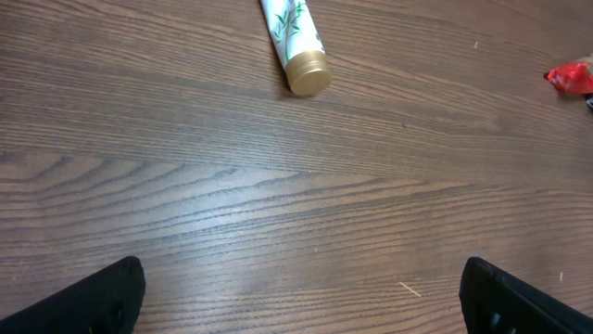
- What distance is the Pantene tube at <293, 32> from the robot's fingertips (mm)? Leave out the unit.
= 295
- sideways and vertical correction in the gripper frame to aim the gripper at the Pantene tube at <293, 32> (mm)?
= left by 5 / up by 61
